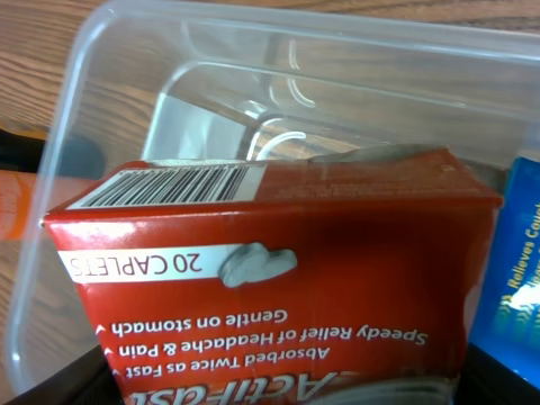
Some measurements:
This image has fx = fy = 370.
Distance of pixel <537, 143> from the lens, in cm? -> 14.1
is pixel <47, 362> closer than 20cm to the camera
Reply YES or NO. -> NO
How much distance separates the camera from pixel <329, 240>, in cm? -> 5.3
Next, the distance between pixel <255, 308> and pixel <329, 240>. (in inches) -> 0.6
